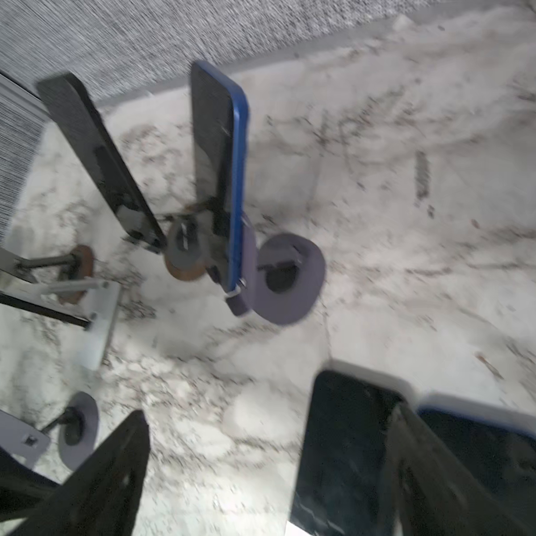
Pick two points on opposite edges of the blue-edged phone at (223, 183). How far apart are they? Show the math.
Real size ≈ 13.5 cm
Endpoints: (217, 68), (230, 291)
Apparent size = √((230 - 217)² + (291 - 68)²) = 223 px
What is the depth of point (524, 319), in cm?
19.5
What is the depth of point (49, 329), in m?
0.481
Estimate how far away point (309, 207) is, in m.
0.297
